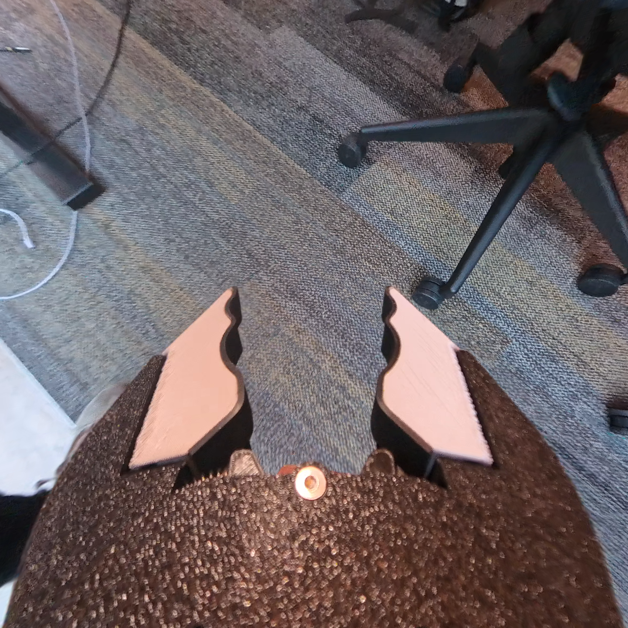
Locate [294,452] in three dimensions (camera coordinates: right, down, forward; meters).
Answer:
(-0.037, 0.267, 0.508)

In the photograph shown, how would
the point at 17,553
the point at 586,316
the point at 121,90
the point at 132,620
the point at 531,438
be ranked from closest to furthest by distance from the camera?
the point at 132,620
the point at 531,438
the point at 17,553
the point at 586,316
the point at 121,90

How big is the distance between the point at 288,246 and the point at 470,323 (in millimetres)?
438

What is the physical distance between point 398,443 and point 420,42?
111.0cm

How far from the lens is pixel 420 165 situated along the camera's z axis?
666mm

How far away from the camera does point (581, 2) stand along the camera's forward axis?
0.333 meters

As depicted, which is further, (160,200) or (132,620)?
(160,200)

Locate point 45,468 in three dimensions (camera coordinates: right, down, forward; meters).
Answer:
(-0.490, 0.283, 0.481)

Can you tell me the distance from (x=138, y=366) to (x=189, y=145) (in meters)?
0.544

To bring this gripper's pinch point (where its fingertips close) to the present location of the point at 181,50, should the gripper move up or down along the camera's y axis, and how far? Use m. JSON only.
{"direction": "up", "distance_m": 0.712}

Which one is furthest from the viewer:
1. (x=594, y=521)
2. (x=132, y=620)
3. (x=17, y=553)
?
(x=594, y=521)

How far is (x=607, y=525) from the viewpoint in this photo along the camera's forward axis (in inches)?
19.56

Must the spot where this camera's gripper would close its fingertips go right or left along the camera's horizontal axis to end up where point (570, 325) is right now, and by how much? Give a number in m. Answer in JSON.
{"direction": "right", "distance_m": 0.568}

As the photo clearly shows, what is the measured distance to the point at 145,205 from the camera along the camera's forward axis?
2.017 feet

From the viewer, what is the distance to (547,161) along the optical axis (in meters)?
0.489

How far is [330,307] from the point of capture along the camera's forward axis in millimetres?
576

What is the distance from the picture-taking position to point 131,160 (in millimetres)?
642

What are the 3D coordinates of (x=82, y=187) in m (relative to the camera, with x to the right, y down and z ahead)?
(-0.515, -0.282, 0.586)

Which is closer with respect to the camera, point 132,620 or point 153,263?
point 132,620

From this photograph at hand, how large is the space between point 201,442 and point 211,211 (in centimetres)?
65.4

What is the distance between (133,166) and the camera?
0.638m

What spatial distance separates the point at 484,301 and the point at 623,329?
0.313 meters

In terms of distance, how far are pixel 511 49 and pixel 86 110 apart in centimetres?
92.8

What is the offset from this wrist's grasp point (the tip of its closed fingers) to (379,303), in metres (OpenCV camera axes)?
(0.145, -0.008, 0.429)

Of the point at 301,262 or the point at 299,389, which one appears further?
the point at 301,262

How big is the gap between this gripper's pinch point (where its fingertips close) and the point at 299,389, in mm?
418

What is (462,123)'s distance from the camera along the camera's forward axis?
1.638 feet
